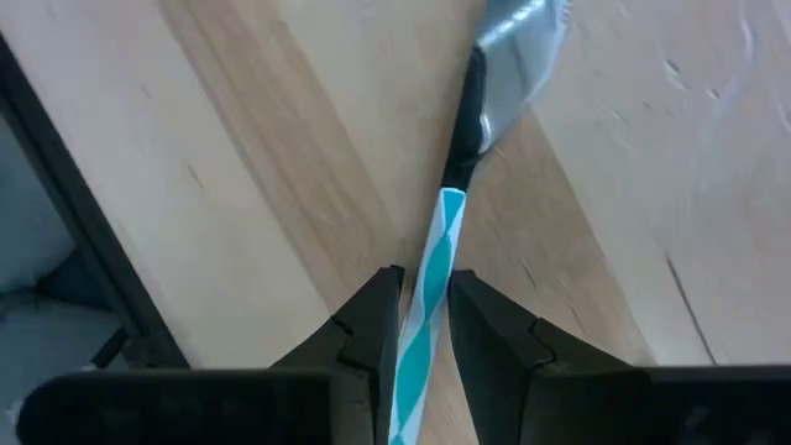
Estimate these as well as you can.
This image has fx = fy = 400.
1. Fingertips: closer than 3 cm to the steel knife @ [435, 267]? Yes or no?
Yes
